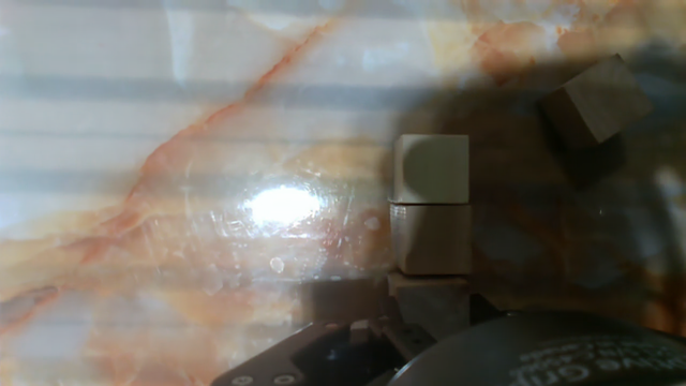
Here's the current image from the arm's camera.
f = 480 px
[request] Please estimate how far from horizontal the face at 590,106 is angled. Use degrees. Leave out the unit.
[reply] 2
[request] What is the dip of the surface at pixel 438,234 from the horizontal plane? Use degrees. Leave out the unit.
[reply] 3
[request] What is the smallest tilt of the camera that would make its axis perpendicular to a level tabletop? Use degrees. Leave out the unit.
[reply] 2
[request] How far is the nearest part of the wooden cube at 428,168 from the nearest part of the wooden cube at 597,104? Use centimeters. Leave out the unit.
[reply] 4.6
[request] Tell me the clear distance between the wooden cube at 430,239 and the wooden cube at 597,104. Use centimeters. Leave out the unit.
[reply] 6.0
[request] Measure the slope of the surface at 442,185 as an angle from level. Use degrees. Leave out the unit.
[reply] 2
